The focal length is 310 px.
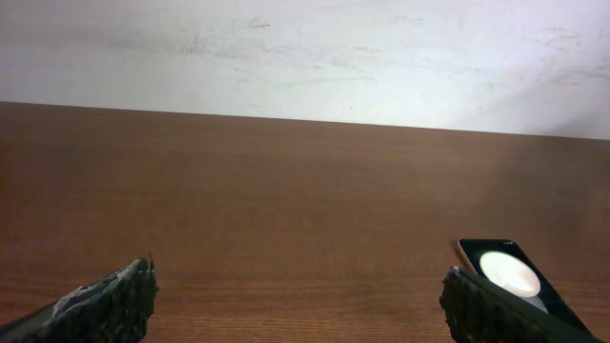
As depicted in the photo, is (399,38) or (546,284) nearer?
(546,284)

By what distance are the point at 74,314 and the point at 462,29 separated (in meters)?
0.642

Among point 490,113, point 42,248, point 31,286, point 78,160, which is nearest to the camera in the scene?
point 31,286

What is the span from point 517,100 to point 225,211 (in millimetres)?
605

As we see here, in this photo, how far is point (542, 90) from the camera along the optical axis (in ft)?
1.985

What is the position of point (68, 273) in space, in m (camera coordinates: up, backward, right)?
(-0.094, -0.282, -0.219)

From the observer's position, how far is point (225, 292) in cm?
28.1

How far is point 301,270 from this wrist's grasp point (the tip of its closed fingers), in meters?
0.225

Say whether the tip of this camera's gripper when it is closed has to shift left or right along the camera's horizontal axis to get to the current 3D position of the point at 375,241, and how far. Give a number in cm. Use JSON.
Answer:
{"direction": "right", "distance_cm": 8.0}

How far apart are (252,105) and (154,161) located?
0.718ft

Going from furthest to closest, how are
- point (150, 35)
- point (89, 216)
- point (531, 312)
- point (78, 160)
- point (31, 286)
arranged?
point (150, 35), point (78, 160), point (89, 216), point (31, 286), point (531, 312)

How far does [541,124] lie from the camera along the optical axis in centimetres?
64.5

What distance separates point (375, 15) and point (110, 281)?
0.560 m

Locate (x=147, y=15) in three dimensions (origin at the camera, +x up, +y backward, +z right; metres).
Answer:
(0.259, -0.508, -0.263)

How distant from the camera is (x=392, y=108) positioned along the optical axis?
2.011 feet

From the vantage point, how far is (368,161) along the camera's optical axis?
0.504 meters

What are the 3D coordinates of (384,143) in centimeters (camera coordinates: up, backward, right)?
(5.2, -56.2, 14.2)

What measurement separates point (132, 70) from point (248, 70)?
20.6cm

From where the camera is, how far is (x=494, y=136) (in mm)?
634

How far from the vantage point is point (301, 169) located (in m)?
0.468

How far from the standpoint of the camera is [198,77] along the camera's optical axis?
0.565 metres

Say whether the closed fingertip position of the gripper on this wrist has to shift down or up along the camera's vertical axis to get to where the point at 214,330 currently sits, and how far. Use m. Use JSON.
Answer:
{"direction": "down", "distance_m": 0.095}

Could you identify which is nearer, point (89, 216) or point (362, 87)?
point (89, 216)

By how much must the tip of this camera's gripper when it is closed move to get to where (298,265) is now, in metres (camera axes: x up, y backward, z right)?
(-0.061, -0.220, -0.006)

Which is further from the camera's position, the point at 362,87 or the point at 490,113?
the point at 490,113

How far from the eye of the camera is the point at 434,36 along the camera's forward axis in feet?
1.789

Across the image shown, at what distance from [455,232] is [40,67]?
722mm
